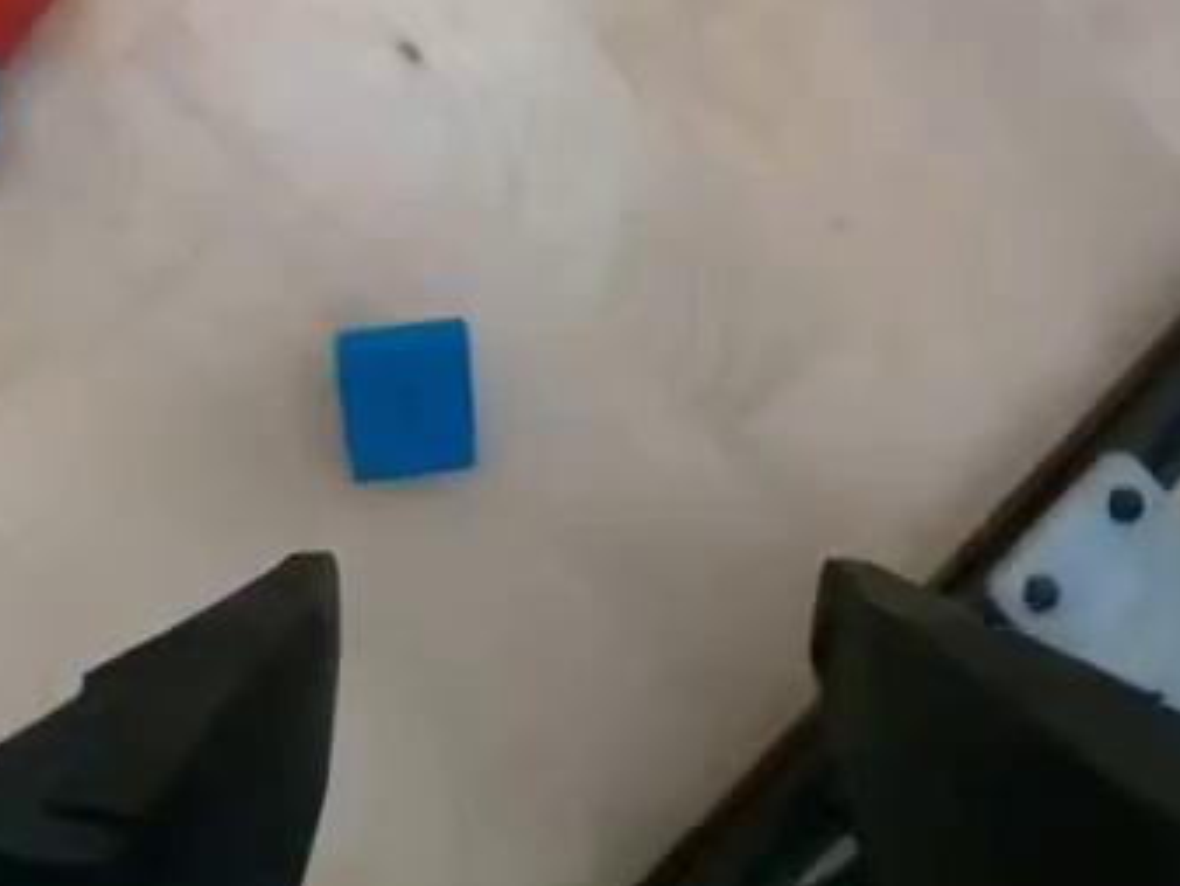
Holding the camera still, in which sideways direction must the small blue plastic cube block at x=404, y=400 be moved to be centred in the image?

Right.

Does the small blue plastic cube block at x=404, y=400 span more than 80 mm in width?

No.

